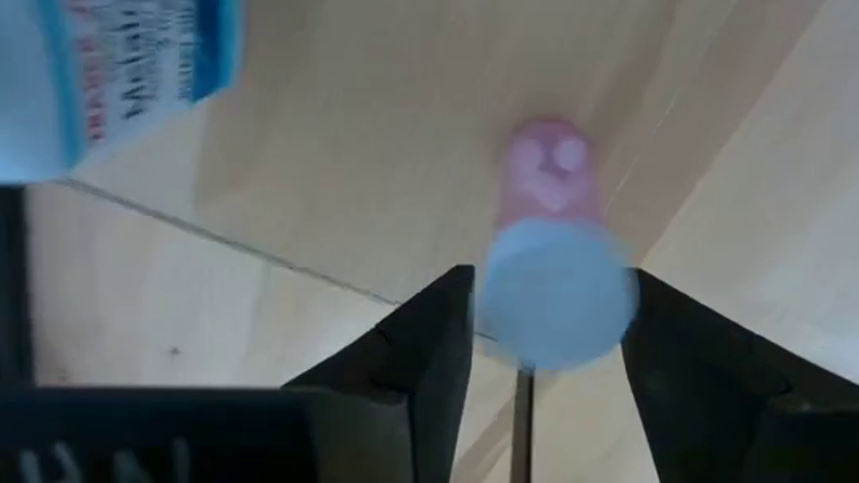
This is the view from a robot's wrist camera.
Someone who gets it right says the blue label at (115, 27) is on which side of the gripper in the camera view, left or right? left
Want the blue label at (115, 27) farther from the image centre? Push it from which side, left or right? right
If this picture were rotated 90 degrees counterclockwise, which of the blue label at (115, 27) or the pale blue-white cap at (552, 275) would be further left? the blue label
